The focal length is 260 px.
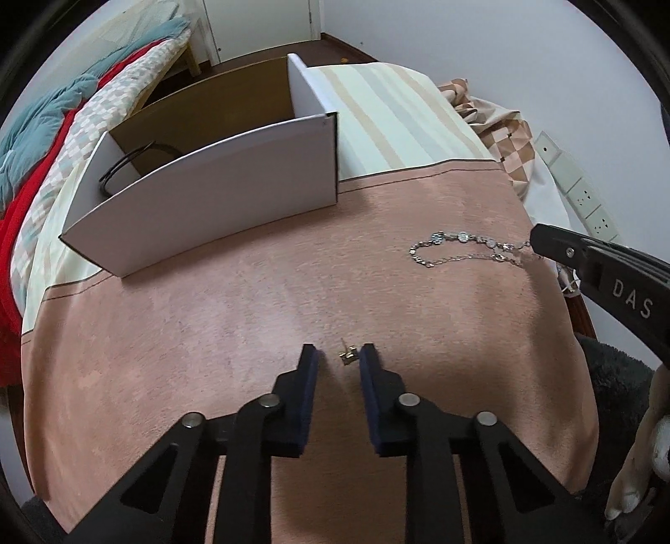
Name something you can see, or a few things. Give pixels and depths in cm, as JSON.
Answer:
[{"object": "tiny gold earring", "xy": [347, 356], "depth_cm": 13.1}, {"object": "white box", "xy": [209, 201], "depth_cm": 12.5}]

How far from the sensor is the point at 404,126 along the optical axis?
20.2 cm

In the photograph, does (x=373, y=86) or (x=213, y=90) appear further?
(x=373, y=86)

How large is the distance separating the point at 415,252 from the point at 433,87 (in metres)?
0.238

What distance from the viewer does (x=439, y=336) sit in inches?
5.26

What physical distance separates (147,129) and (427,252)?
0.832 feet

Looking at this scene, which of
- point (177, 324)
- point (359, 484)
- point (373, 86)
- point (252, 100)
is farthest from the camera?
point (373, 86)

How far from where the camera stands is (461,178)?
177 millimetres

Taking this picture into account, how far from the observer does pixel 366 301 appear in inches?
5.61

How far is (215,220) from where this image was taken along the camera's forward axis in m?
0.141

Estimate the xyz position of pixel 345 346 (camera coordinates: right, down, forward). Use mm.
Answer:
(4, 33, 133)

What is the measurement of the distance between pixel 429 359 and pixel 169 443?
4.95 inches

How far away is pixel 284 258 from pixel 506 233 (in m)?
0.160

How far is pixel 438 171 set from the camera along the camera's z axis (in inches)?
7.08

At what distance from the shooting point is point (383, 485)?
0.103 m

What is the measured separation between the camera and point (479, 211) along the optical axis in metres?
0.166

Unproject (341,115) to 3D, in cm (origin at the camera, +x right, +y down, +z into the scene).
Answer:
(0.4, -16.4, 21.0)

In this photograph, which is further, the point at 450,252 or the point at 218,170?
the point at 450,252
